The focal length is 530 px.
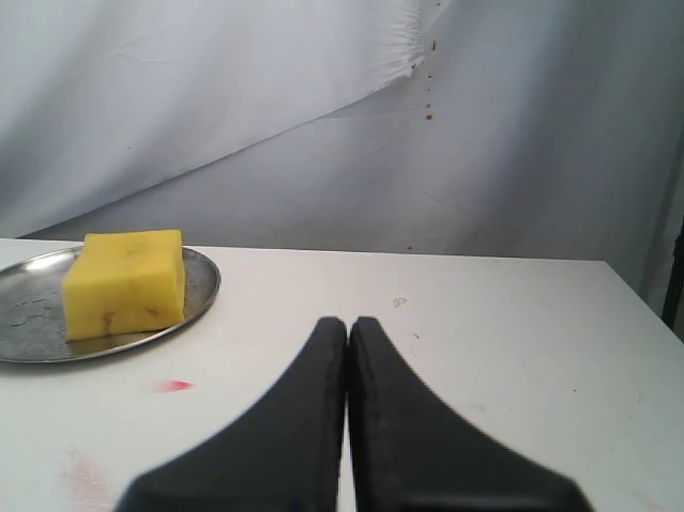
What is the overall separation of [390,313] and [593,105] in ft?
1.880

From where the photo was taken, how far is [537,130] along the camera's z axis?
90.6 cm

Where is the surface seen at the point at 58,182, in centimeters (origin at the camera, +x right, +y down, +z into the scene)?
(-48.8, -12.8, 91.0)

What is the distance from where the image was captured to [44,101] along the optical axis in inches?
33.34

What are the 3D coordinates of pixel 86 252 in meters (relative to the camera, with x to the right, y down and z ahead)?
(-0.266, -0.004, 0.552)

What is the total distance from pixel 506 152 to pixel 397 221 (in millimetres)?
229

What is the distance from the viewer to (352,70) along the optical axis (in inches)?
33.82

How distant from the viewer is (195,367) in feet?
1.588

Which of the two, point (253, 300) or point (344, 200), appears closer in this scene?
point (253, 300)

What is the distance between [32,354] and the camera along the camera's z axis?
0.494 metres

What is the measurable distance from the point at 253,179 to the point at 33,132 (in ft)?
1.186

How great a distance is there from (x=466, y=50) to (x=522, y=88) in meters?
0.115

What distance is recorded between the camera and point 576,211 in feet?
3.179

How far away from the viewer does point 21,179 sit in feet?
2.953

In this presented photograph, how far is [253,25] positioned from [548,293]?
59.1cm

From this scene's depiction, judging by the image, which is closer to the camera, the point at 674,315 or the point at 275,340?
the point at 275,340

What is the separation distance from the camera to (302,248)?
3.303 feet

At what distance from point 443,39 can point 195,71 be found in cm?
40.4

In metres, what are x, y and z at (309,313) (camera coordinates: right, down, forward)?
(-0.035, 0.062, 0.572)

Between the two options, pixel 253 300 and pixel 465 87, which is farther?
pixel 465 87

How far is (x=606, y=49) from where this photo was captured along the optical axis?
2.755ft
